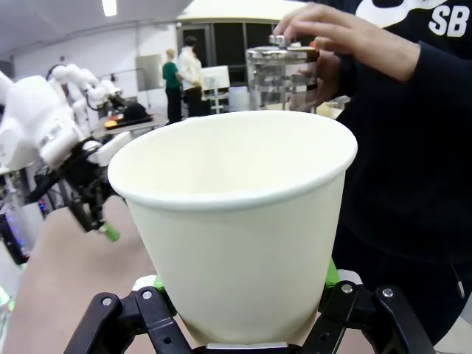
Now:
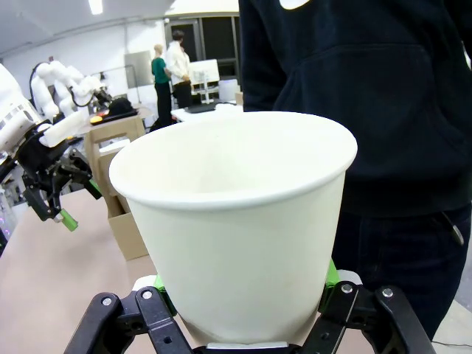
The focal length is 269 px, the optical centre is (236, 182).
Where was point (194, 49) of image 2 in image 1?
[205, 54]
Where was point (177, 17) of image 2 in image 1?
[189, 21]
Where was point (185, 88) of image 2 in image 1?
[196, 93]
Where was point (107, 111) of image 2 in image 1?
[121, 116]
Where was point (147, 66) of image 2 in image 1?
[158, 70]
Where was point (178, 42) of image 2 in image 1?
[191, 48]
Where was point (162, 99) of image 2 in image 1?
[172, 104]
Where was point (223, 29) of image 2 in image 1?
[235, 35]
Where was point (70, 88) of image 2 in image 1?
[85, 91]
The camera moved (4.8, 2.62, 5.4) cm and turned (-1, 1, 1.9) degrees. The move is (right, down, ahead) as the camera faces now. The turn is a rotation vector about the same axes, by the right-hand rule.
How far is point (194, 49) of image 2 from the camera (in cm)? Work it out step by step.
Match in image 1: (205, 54)
Lens distortion: too large to triangulate
Estimated depth ≈ 581.6 cm
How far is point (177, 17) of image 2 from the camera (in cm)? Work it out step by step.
Match in image 1: (189, 21)
Lens distortion: too large to triangulate
Estimated depth ≈ 533.3 cm
